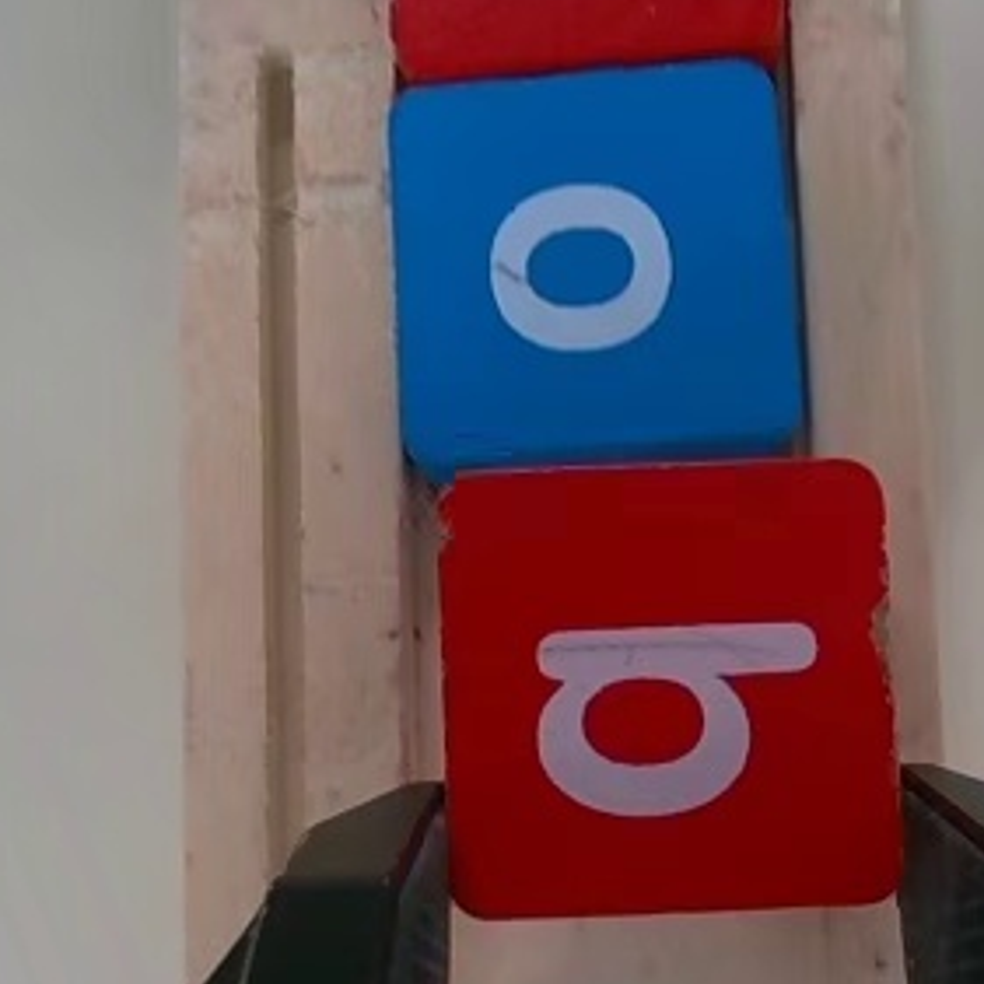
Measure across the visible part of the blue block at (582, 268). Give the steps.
True size: about 3.1 cm
Endpoints: (398, 283), (793, 253)
Apparent size = sqrt((793 - 398)^2 + (283 - 253)^2) = 396 px
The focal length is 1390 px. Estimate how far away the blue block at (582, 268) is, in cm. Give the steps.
Depth = focal length * true size / apparent size = 1390 * 3.1 / 396 = 10.9 cm
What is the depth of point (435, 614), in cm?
11.9
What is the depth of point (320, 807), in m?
0.116
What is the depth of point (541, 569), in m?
0.098
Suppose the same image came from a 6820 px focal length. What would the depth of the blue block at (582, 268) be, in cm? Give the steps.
Depth = focal length * true size / apparent size = 6820 * 3.1 / 396 = 53.4 cm
